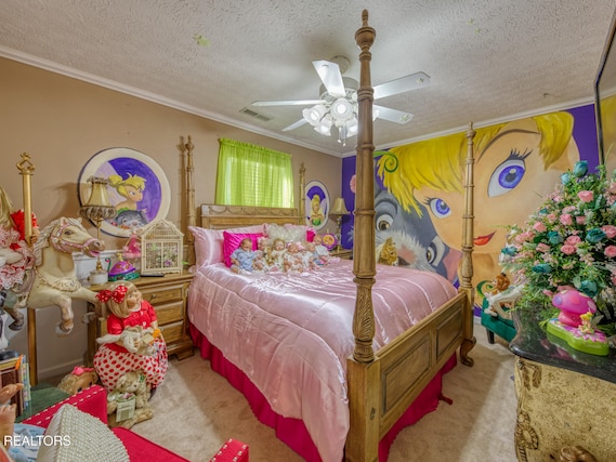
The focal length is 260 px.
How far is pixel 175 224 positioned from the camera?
3026 millimetres

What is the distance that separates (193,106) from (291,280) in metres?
2.31

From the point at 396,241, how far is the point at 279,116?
2580 millimetres

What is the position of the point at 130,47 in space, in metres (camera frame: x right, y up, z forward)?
(-1.32, 1.38, 2.00)

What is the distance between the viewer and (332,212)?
14.9 ft

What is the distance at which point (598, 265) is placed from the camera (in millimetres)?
989

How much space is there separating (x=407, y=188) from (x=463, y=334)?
231 centimetres

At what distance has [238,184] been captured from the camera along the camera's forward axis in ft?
11.3

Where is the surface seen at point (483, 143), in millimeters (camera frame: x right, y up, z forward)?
(2289, 1139, 3252)

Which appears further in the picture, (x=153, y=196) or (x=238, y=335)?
(x=153, y=196)

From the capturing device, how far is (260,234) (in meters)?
3.05

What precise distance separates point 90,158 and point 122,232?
72 cm

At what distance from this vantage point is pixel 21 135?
218cm

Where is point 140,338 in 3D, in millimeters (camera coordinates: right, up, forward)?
(-1114, -716, 1783)

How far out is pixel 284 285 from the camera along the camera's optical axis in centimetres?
211

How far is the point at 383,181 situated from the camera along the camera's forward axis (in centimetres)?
429

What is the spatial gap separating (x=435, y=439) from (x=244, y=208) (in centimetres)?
294

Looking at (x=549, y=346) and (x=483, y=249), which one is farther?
(x=483, y=249)

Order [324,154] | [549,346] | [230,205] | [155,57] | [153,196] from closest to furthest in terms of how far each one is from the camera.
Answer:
1. [549,346]
2. [155,57]
3. [153,196]
4. [230,205]
5. [324,154]

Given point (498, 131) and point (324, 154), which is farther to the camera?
point (324, 154)

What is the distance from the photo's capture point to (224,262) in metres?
2.81

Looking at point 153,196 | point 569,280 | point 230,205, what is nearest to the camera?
point 569,280

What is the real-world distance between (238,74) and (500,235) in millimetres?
3455
